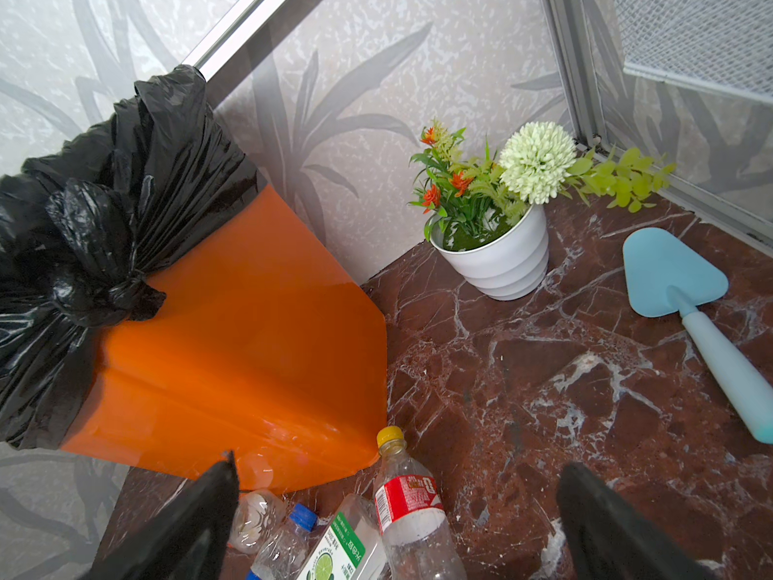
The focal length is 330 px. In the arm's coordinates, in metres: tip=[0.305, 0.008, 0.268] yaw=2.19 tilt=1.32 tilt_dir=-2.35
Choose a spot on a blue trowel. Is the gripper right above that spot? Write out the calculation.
Blue trowel: pixel (698, 318)
Going straight down, the gripper lands: below the image
Offset right in the image ~ 0.157 m
Offset up in the image ~ 0.152 m
Image right, in the arm's axes = (cos(yaw), sin(yaw)) = (cos(2.19), sin(2.19)) = (-0.580, 0.814)
Image up, in the arm's axes = (-sin(yaw), cos(yaw)) = (-0.814, -0.580)
Move = offset right * image right + offset up * image up = 0.157 * (-0.580, 0.814) + 0.152 * (-0.814, -0.580) = (-0.215, 0.040) m
New position = tip + move = (0.305, 0.008) + (-0.215, 0.040) = (0.090, 0.048) m
Length of the move = sqrt((-0.215)**2 + 0.040**2) = 0.219 m
Lined up (within 0.02 m)? 0.219 >= 0.02, so no
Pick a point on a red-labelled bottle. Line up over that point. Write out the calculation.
Red-labelled bottle: pixel (408, 500)
Going straight down, the gripper lands: below the image
Offset right in the image ~ -0.117 m
Offset up in the image ~ 0.056 m
Image right, in the arm's axes = (cos(yaw), sin(yaw)) = (cos(2.19), sin(2.19)) = (-0.580, 0.814)
Image up, in the arm's axes = (-sin(yaw), cos(yaw)) = (-0.814, -0.580)
Move = offset right * image right + offset up * image up = -0.117 * (-0.580, 0.814) + 0.056 * (-0.814, -0.580) = (0.022, -0.128) m
New position = tip + move = (0.305, 0.008) + (0.022, -0.128) = (0.327, -0.120) m
Length of the move = sqrt(0.022**2 + (-0.128)**2) = 0.130 m
Already lined up (within 0.02 m)? 0.130 >= 0.02, so no
